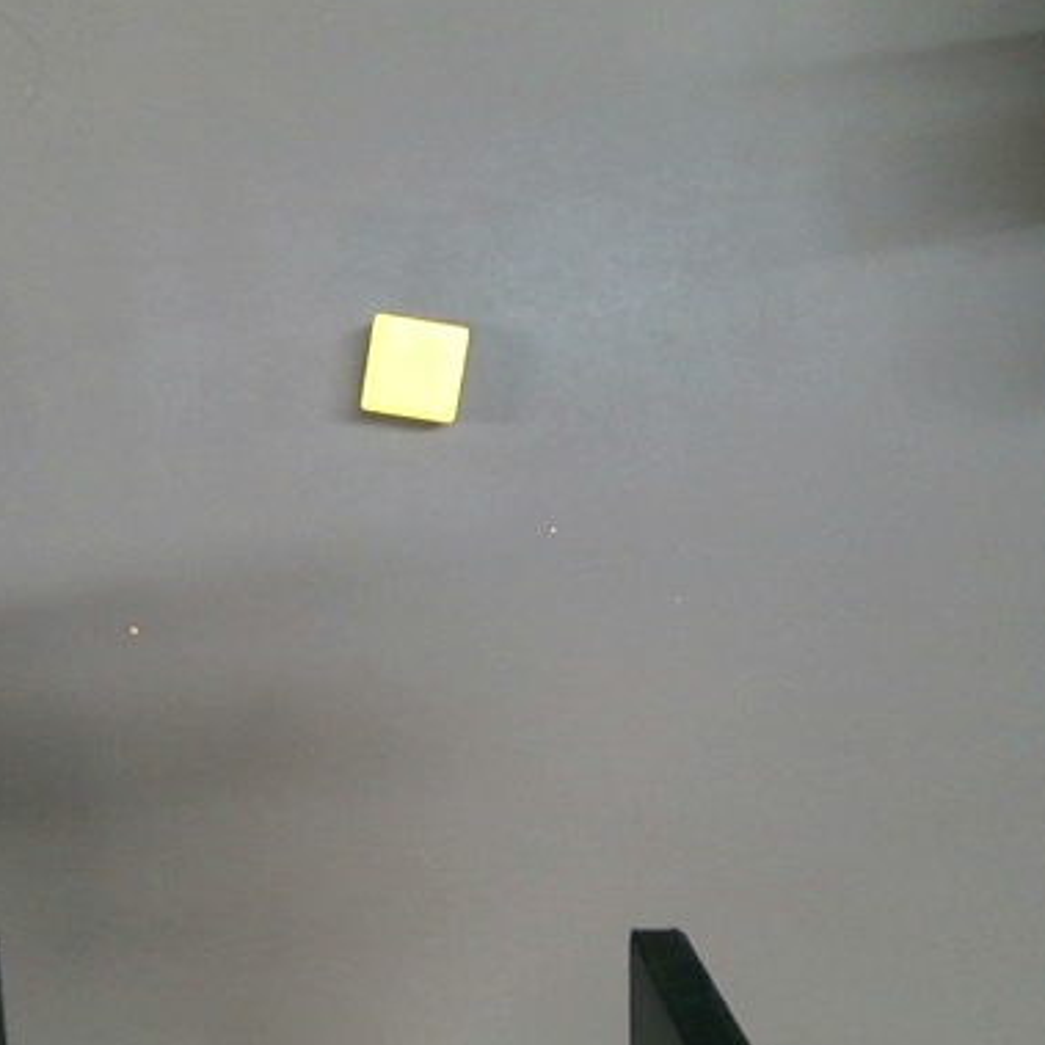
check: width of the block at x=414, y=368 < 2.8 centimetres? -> No.
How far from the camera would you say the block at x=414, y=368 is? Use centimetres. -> 54.0 centimetres.
